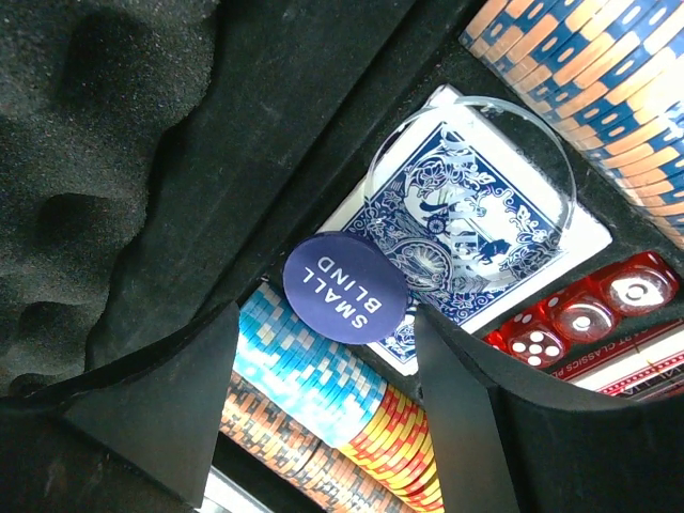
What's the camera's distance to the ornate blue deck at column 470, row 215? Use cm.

The camera is 12.2 cm from the ornate blue deck at column 470, row 215.

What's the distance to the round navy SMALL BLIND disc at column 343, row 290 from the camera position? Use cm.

The depth is 15.3 cm.

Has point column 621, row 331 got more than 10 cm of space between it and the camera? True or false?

True.

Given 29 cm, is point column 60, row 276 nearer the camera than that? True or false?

True.

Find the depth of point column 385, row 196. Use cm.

About 12.7 cm.

